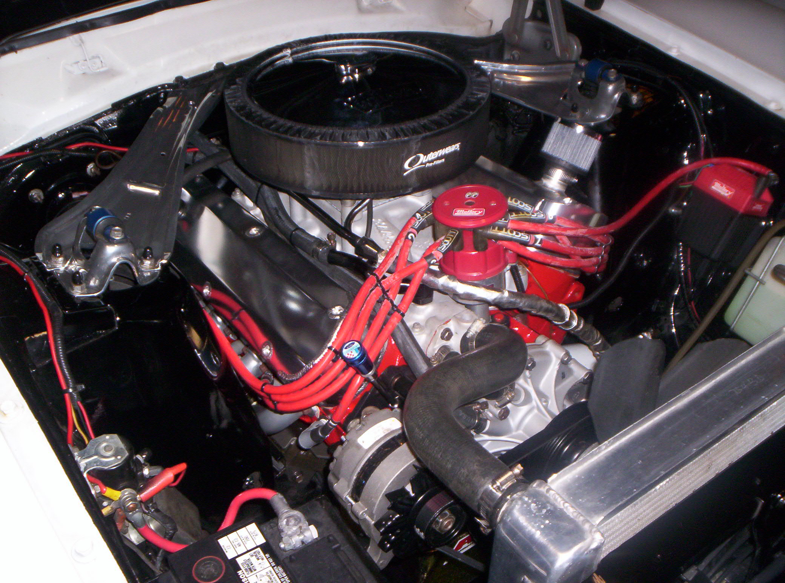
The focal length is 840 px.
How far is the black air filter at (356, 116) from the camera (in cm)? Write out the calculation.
Opposite edges: (227, 116), (488, 116)
Physical size ≈ 36.6 cm
Apparent size = 488 − 227 = 261 px
Depth = focal length × physical size / apparent size = 840 × 36.6 / 261 = 117.8 cm
